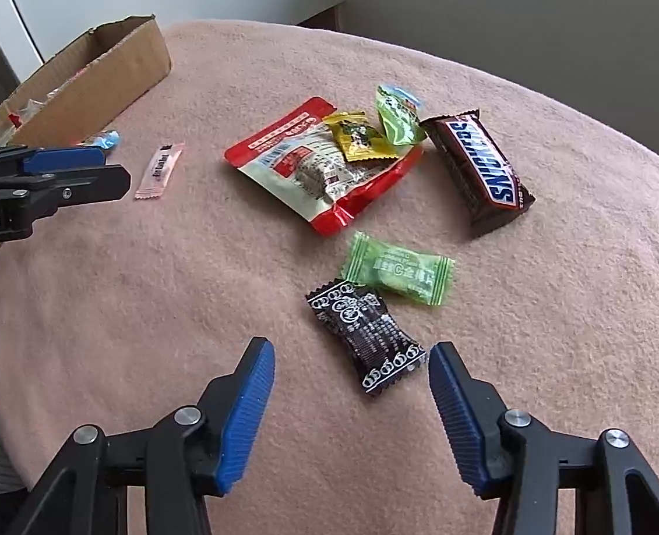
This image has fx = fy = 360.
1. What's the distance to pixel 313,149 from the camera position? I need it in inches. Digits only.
7.2
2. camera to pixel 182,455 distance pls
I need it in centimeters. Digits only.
6.4
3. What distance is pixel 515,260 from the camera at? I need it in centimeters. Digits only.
15.2
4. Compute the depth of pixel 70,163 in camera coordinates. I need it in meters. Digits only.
0.181
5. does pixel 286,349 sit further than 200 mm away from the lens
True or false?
false
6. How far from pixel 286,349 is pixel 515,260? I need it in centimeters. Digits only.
11.1
